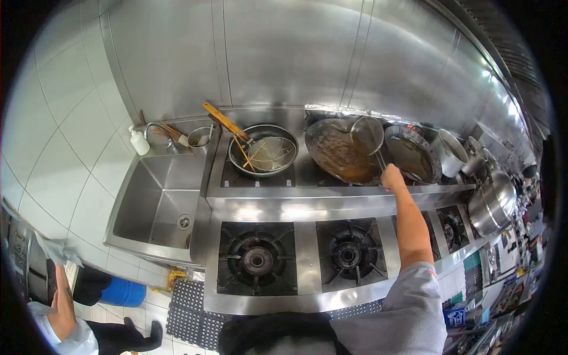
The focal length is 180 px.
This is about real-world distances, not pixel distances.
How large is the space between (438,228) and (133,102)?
1845mm

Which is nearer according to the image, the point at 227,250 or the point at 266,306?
the point at 266,306

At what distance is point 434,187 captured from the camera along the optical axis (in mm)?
775

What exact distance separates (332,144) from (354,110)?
263 mm

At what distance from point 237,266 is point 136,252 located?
2.411 feet

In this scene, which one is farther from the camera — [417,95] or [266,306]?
[417,95]

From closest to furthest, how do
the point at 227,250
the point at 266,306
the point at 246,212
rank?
the point at 266,306 < the point at 227,250 < the point at 246,212

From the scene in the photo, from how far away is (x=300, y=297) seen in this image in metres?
0.555

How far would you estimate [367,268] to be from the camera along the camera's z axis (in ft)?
2.004

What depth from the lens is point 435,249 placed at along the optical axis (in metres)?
0.616

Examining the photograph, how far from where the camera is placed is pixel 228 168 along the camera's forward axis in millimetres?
771

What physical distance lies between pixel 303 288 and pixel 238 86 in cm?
94.1

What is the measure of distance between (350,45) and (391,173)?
21.78 inches

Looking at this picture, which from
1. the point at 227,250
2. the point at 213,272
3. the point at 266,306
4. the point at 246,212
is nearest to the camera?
the point at 266,306

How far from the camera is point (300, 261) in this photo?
637 mm

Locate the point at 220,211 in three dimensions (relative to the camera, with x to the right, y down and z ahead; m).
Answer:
(-0.253, 0.128, 0.756)

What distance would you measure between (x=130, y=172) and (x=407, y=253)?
1.261 meters

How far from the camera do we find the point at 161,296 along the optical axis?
3.281ft

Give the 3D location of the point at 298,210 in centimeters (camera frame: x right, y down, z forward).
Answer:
(8.5, 12.6, 78.8)

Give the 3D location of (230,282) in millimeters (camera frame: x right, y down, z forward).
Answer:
(-178, 373, 582)

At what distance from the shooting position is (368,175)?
68.4cm

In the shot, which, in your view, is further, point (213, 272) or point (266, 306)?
point (213, 272)

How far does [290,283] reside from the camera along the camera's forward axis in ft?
1.921
